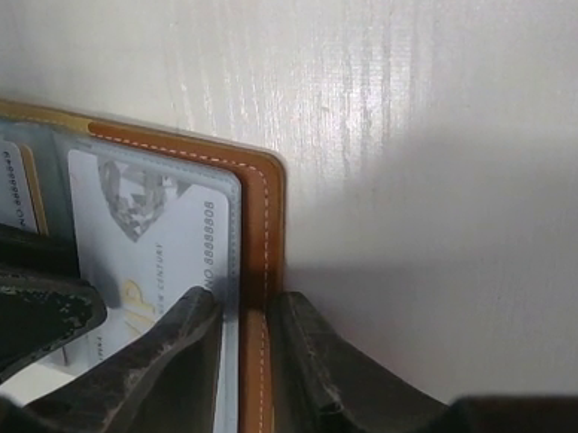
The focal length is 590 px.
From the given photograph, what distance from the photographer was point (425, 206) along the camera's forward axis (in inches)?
5.07

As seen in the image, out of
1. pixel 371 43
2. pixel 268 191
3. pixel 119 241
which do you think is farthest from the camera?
pixel 119 241

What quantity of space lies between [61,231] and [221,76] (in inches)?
3.02

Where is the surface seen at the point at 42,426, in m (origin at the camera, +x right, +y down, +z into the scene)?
(-0.016, 0.013, 0.036)

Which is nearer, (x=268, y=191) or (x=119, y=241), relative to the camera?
(x=268, y=191)

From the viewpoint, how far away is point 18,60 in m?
0.17

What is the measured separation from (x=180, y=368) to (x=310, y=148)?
65mm

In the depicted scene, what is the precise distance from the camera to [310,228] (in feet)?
0.47

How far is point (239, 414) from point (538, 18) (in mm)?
134

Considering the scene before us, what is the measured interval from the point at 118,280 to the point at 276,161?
65mm

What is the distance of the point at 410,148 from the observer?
0.410 ft

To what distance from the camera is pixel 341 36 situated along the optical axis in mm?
121

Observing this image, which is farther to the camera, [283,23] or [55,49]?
[55,49]

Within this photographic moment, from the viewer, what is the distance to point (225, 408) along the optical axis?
17.3 centimetres

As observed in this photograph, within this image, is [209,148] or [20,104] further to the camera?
[20,104]

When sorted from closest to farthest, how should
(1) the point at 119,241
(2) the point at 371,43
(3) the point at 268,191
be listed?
(2) the point at 371,43, (3) the point at 268,191, (1) the point at 119,241

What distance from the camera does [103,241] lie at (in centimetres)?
16.6

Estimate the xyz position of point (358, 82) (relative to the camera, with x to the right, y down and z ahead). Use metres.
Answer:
(0.014, -0.028, 0.124)

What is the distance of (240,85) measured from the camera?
136 millimetres

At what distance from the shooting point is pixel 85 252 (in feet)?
0.56

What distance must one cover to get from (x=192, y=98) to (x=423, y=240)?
0.07 metres

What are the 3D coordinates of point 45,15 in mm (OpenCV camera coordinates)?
(-66, -54, 154)

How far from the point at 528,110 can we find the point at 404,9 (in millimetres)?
30
